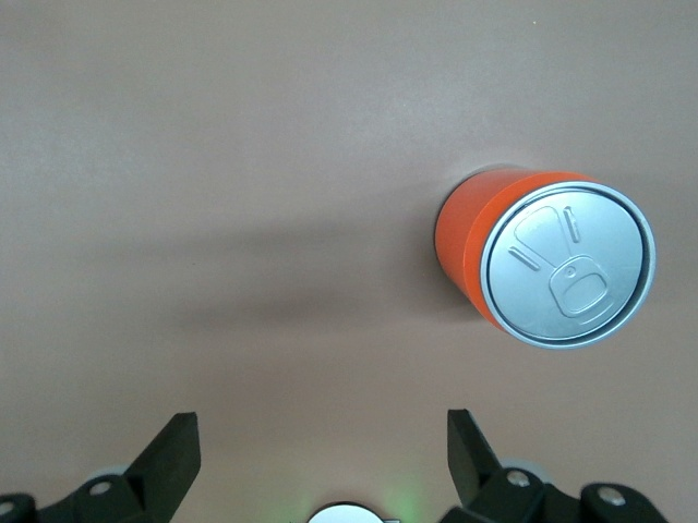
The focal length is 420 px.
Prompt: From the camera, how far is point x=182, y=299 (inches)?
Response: 24.7 inches.

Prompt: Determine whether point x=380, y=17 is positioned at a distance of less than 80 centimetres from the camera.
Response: Yes.

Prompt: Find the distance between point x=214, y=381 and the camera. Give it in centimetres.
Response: 65.7 centimetres.

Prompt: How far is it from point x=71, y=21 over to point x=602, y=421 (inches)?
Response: 37.5 inches.

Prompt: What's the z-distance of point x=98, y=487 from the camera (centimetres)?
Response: 10.4 centimetres.

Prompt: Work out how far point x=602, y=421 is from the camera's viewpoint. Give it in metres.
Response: 0.658 metres.

